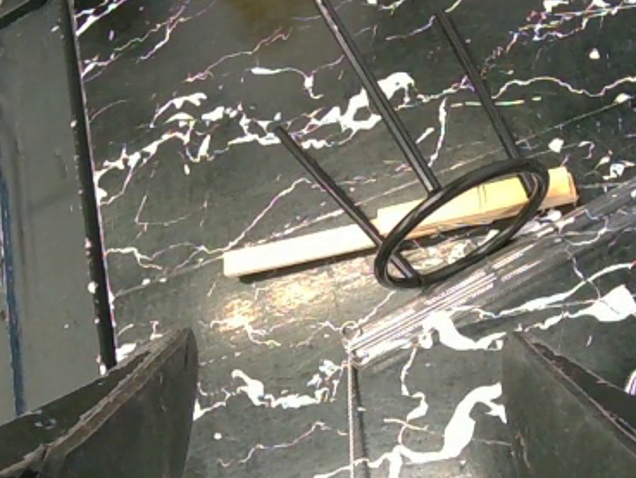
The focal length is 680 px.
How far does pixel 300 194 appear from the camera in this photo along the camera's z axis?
36.0cm

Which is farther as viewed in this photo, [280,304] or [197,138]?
[197,138]

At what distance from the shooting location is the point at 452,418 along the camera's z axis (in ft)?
0.97

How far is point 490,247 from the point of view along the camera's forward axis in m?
0.31

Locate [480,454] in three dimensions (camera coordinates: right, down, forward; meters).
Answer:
(0.071, 0.094, 0.288)

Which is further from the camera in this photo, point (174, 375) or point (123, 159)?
point (123, 159)

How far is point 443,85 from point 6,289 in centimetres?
28.8

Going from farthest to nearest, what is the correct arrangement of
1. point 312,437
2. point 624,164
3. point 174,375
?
point 312,437
point 624,164
point 174,375

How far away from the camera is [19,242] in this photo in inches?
16.83

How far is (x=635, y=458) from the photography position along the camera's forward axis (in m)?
0.08

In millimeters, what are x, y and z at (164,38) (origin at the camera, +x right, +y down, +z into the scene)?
(-96, -125, 431)

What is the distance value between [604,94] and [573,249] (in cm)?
7.6

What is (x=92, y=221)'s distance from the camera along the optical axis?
413 mm

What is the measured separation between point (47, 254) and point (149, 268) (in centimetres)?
7.5

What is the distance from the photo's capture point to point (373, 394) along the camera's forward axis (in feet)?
1.03

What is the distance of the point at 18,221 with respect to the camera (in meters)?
0.43

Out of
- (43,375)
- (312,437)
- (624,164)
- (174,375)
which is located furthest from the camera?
(43,375)

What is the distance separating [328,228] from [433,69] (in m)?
0.10

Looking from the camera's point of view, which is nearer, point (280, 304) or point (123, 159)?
point (280, 304)

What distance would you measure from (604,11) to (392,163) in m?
0.13

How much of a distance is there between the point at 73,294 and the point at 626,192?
30.4cm

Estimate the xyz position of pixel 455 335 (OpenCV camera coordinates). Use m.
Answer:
(0.063, 0.044, 0.307)

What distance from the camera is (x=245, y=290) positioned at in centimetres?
35.7
